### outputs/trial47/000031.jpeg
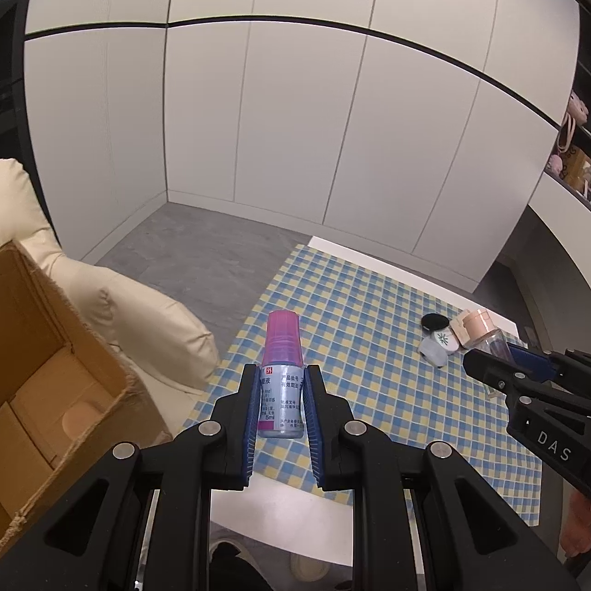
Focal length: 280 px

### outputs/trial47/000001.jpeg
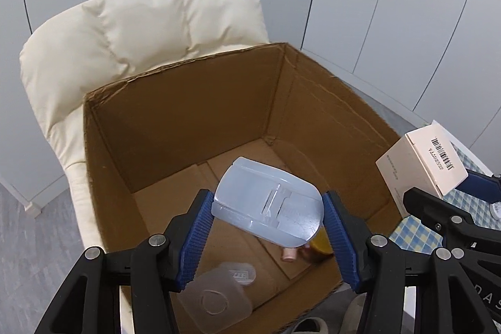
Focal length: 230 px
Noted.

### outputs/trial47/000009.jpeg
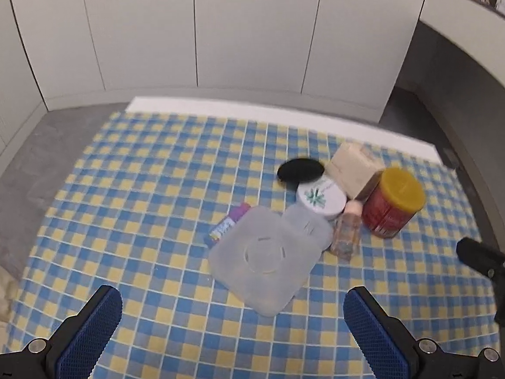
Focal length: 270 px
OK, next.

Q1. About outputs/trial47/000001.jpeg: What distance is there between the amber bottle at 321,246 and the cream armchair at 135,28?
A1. 473 mm.

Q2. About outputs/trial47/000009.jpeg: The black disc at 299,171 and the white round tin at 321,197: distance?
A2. 41 mm.

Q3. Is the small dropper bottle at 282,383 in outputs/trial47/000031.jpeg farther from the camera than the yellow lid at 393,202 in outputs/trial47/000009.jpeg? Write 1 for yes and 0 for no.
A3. 0

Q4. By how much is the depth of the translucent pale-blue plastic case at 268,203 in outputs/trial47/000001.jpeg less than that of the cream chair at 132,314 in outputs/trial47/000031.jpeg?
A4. 218 mm.

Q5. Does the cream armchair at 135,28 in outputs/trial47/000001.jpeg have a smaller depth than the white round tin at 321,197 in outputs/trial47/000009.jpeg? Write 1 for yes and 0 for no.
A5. 0

